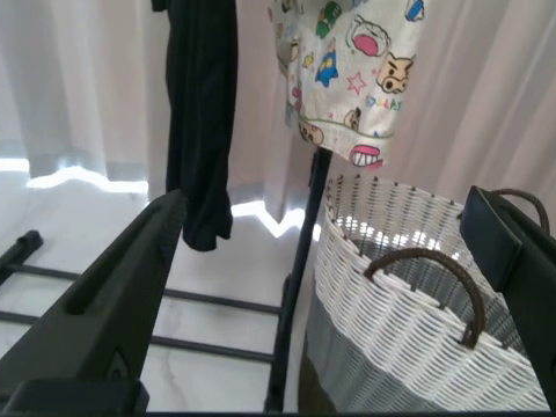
Which one is more in the foreground, the surface at column 459, row 299 or the surface at column 16, row 33?
the surface at column 459, row 299
How far is the surface at column 207, row 392 to the surface at column 381, row 35? Use cm.
My estimate is 74.4 cm.
Camera distance of the surface at column 115, row 52? Use cm.
Somewhere near 111.7 cm.
Work out how far the surface at column 459, row 299 is from the surface at column 538, row 90. Use cm.
That's roughly 74.1 cm.
Quick one: depth of the surface at column 56, row 148? Use cm.
Estimated at 129.6 cm.
Estimate depth: the surface at column 207, row 392. Use cm.
Looks like 79.3 cm.
how much further is the surface at column 538, row 90 than the surface at column 381, row 35 from the cam
Use cm.
The surface at column 538, row 90 is 62.6 cm farther back.
